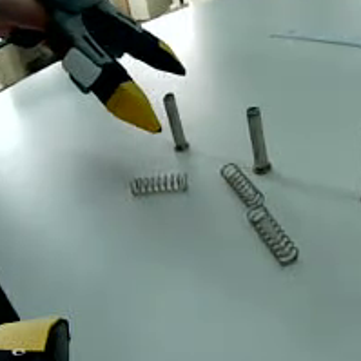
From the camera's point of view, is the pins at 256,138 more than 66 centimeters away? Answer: No
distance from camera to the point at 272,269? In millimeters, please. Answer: About 245 millimeters.
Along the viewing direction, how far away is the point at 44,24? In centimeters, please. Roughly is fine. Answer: The camera is 30 centimeters from the point at 44,24.
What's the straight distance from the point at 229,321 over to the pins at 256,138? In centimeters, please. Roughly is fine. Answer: 15 centimeters
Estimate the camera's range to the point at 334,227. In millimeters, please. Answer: About 257 millimeters.
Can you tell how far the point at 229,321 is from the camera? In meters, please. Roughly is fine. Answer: 0.22 meters or so.
